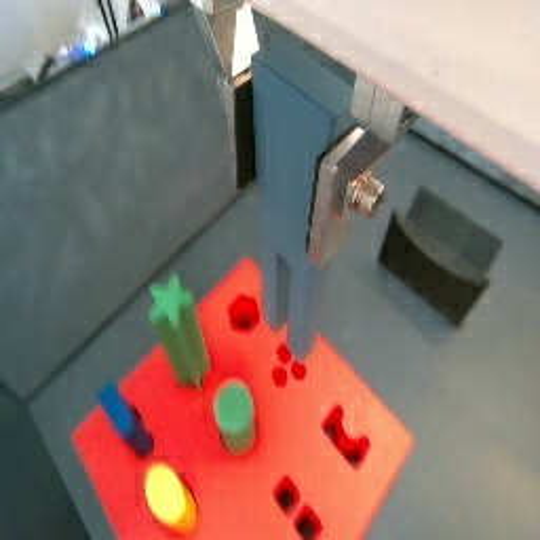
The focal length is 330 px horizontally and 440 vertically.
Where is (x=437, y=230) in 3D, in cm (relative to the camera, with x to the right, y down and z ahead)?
(24.8, -4.4, 46.7)

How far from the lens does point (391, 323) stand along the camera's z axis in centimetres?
41.8

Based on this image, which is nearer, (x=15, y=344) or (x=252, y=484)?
(x=252, y=484)

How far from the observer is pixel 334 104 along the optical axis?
0.112 meters

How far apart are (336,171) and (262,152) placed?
0.051 meters

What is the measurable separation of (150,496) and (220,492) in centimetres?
6.8

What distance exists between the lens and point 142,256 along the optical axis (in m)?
0.443

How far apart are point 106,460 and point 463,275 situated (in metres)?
0.401

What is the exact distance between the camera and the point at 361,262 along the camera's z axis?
46.2 centimetres

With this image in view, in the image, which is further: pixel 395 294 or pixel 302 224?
pixel 395 294

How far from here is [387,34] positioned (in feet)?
0.228

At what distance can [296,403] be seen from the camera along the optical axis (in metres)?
0.324

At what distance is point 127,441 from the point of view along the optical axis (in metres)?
0.274

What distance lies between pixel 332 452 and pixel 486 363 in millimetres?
226

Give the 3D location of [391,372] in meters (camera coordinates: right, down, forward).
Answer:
(0.151, 0.089, 0.390)

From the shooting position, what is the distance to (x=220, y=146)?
0.495 meters

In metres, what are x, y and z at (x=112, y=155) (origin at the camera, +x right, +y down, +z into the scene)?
(-0.192, -0.112, 0.419)

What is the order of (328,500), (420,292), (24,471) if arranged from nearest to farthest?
(328,500)
(24,471)
(420,292)

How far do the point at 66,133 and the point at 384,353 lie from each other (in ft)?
1.417

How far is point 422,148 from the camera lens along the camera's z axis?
0.569m

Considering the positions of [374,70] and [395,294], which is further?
[395,294]

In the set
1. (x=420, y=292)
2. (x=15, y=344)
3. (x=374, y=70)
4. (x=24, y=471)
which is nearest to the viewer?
(x=374, y=70)

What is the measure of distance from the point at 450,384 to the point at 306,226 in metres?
0.326
